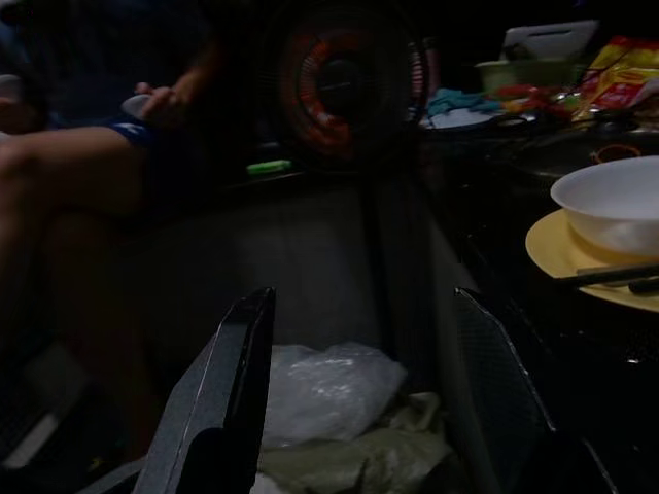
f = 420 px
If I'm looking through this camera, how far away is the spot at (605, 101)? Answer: Approx. 28.1 inches.
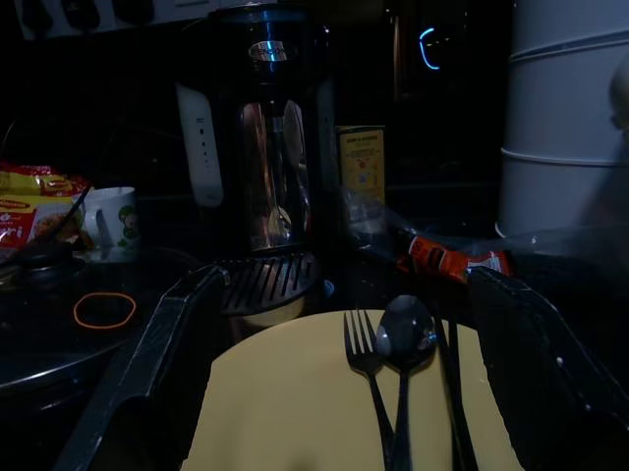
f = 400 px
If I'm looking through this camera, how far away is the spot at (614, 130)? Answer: Approx. 13.7 inches.
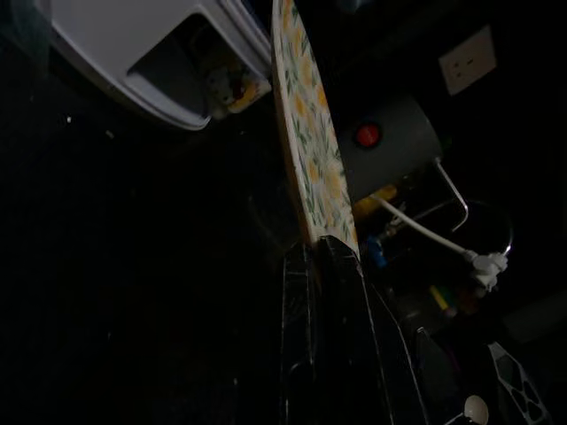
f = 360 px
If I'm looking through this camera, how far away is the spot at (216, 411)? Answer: Approx. 8.1 inches.
